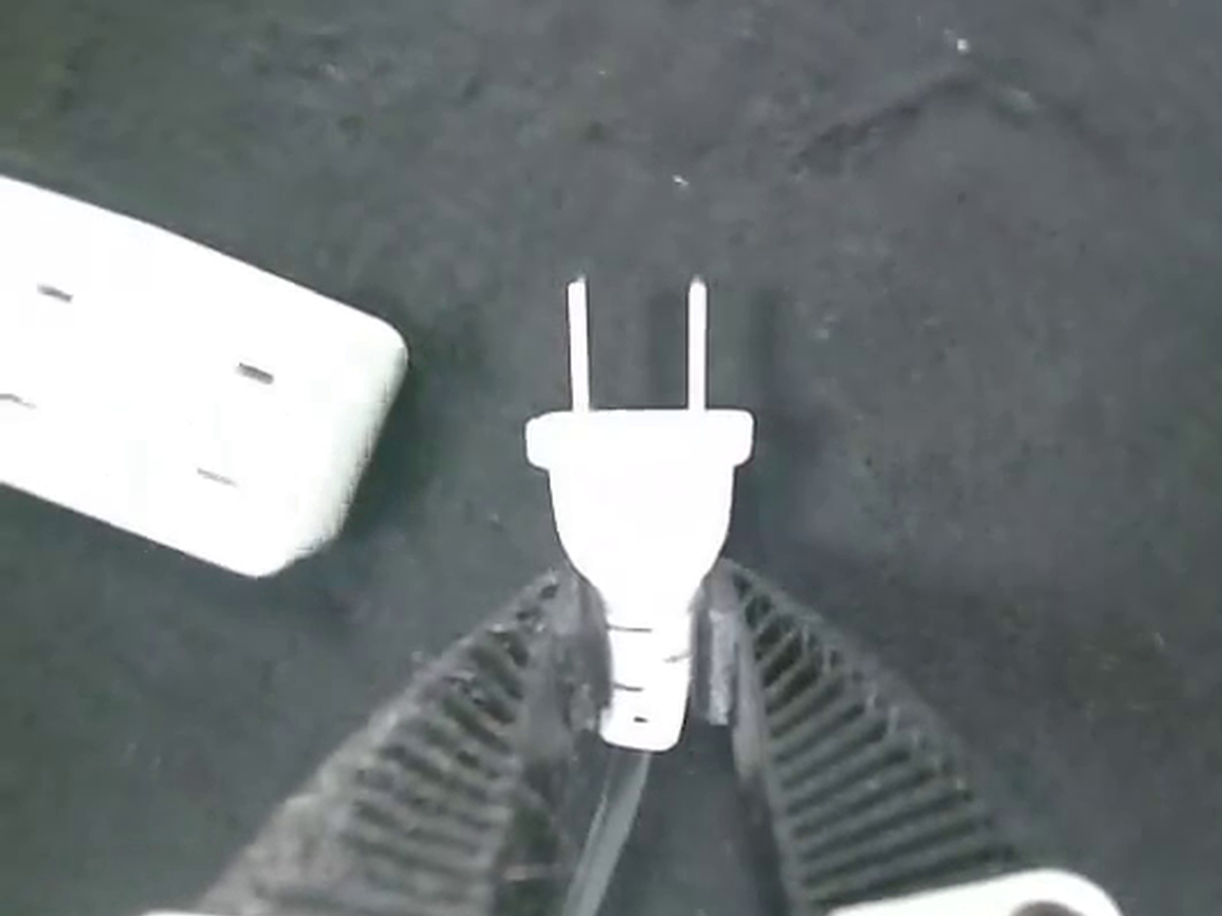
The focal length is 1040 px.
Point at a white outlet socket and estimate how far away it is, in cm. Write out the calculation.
Location: (196, 401)
Opposite edges: (108, 520), (211, 252)
Apparent size = √((211 − 108)² + (520 − 252)²) = 287 px
Actual size ≈ 3.0 cm
Depth = focal length × actual size / apparent size = 1040 × 3.0 / 287 = 10.9 cm
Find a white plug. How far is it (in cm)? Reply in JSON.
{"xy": [640, 477], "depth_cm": 11.3}
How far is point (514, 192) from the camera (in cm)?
12.5
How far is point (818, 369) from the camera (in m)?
0.129
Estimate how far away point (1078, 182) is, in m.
0.128
